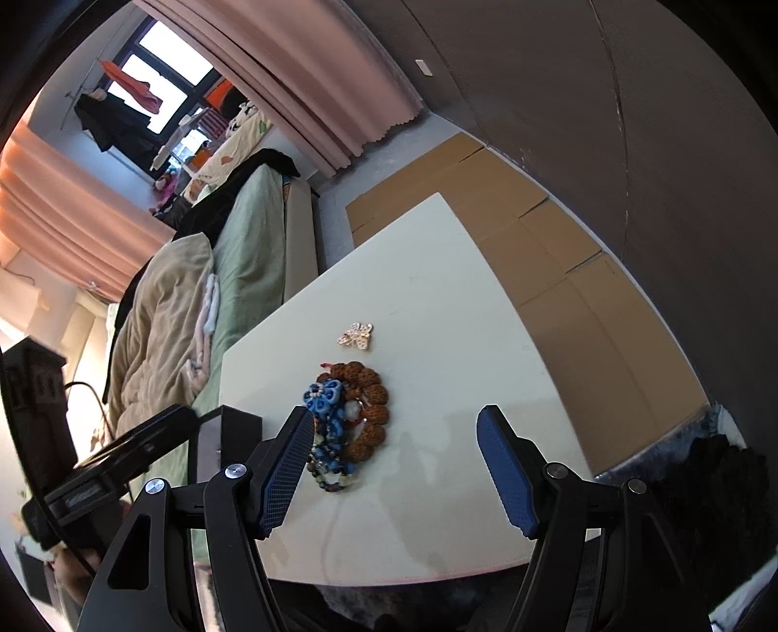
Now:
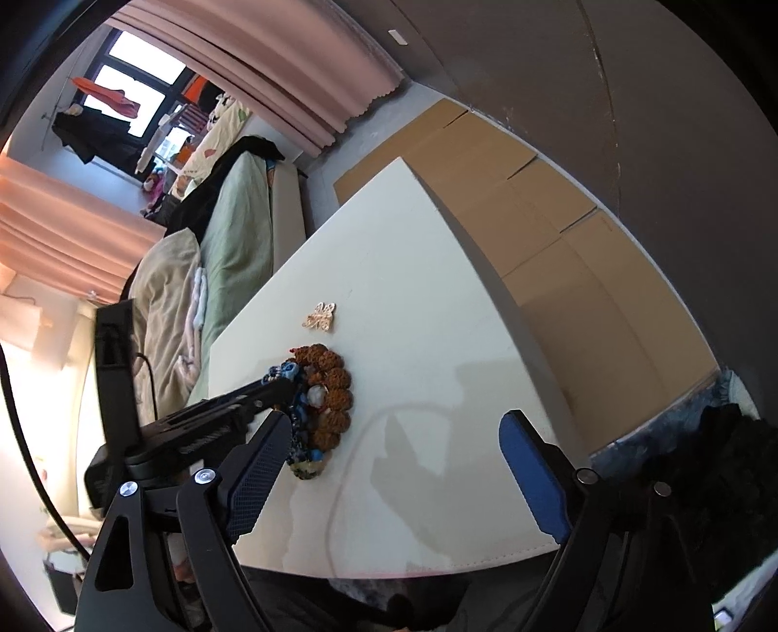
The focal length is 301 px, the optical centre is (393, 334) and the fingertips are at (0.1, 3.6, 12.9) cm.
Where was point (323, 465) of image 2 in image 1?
[355, 478]
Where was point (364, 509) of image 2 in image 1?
[387, 520]
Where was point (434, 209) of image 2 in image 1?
[472, 242]
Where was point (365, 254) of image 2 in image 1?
[405, 281]
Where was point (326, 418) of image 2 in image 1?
[363, 431]
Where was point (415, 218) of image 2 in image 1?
[455, 252]
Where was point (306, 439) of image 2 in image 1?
[340, 451]
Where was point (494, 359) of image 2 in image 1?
[527, 386]
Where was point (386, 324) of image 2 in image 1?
[426, 347]
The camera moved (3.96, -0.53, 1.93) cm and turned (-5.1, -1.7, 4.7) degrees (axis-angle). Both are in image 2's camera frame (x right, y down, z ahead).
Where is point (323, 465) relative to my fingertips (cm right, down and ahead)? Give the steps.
In image 1: (355, 478)
Lens distortion: small
With the camera's turn undone = (355, 478) rotated by (5.1, 1.7, -4.7) degrees = (376, 448)
Shift in x = 376 − 323 = 53 px
Pixels from centre = 376 − 393 = -17 px
Depth = (focal length × move right − pixels from centre × move ahead) ÷ shift = (301 × 3.96 − (-17) × 1.93) ÷ 53 = (1191.96 − (-32.81)) ÷ 53 = 1224.77 ÷ 53 = 23.1 cm
Right of the camera ≈ -5.8 cm
Down from the camera ≈ 11.0 cm
From the fingertips = (right, down, depth) − fingertips = (-5.8, 11.0, 23.1) − (0.1, 3.6, 12.9) = (-5.9, 7.4, 10.2) cm
Would the fingertips close on that exact spot? no
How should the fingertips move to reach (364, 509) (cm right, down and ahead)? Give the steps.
In image 1: (387, 520)
Lens distortion: too large to triangulate
Estimated depth ≈ 19.0 cm
Right of the camera ≈ -2.1 cm
Down from the camera ≈ 12.7 cm
From the fingertips = (right, down, depth) − fingertips = (-2.1, 12.7, 19.0) − (0.1, 3.6, 12.9) = (-2.2, 9.1, 6.1) cm
Would the fingertips close on that exact spot? no
